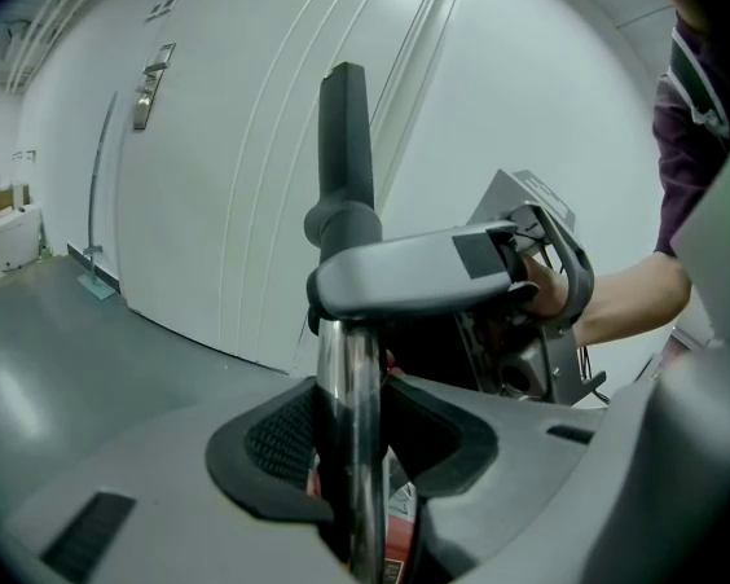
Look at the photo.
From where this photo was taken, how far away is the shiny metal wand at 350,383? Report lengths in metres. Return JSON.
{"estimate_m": 0.095}
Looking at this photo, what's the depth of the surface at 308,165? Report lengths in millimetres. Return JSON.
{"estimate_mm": 436}
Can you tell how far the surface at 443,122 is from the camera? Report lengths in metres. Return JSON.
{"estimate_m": 0.407}
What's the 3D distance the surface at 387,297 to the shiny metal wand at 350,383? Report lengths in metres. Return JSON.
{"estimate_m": 0.056}
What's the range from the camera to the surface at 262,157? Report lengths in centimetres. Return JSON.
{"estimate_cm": 41.2}
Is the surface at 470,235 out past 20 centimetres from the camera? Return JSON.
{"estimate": false}
